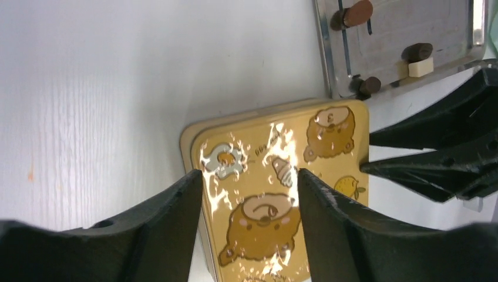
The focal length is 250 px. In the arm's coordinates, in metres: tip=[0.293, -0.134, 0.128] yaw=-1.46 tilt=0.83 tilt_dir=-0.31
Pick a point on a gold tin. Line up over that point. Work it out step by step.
Gold tin: at (249, 148)
Where the gripper would land: (218, 155)
Error right in the picture: about 0.027 m
Error up in the picture: about 0.004 m
Picture right, in the arm's axes = (cos(yaw), sin(yaw)) = (cos(-1.46), sin(-1.46)) = (0.111, -0.994)
Picture up, in the arm's axes = (-sin(yaw), cos(yaw)) = (0.994, 0.111)
Move = error right * picture right + error up * picture up = 0.027 * (0.111, -0.994) + 0.004 * (0.994, 0.111) = (0.007, -0.026) m
New position = tip + move = (0.293, -0.134) + (0.007, -0.026) = (0.300, -0.160) m
Length of the move = sqrt(0.007^2 + (-0.026)^2) = 0.027 m
Lined up before moving (within 0.02 m)? 0.027 >= 0.02, so no
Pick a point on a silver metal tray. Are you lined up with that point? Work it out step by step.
Silver metal tray: at (443, 23)
Where the gripper would land: (218, 155)
Error right in the picture: about 0.378 m
Error up in the picture: about 0.166 m
Picture right, in the arm's axes = (cos(yaw), sin(yaw)) = (cos(-1.46), sin(-1.46)) = (0.111, -0.994)
Picture up, in the arm's axes = (-sin(yaw), cos(yaw)) = (0.994, 0.111)
Move = error right * picture right + error up * picture up = 0.378 * (0.111, -0.994) + 0.166 * (0.994, 0.111) = (0.207, -0.357) m
New position = tip + move = (0.293, -0.134) + (0.207, -0.357) = (0.500, -0.491) m
Length of the move = sqrt(0.207^2 + (-0.357)^2) = 0.413 m
Lined up (within 0.02 m)? 0.413 >= 0.02, so no
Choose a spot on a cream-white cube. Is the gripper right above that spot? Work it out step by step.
Cream-white cube: at (420, 67)
Where the gripper would land: (218, 155)
Error right in the picture: about 0.313 m
Error up in the picture: about 0.094 m
Picture right, in the arm's axes = (cos(yaw), sin(yaw)) = (cos(-1.46), sin(-1.46)) = (0.111, -0.994)
Picture up, in the arm's axes = (-sin(yaw), cos(yaw)) = (0.994, 0.111)
Move = error right * picture right + error up * picture up = 0.313 * (0.111, -0.994) + 0.094 * (0.994, 0.111) = (0.128, -0.301) m
New position = tip + move = (0.293, -0.134) + (0.128, -0.301) = (0.421, -0.435) m
Length of the move = sqrt(0.128^2 + (-0.301)^2) = 0.327 m
Lined up (within 0.02 m)? 0.327 >= 0.02, so no
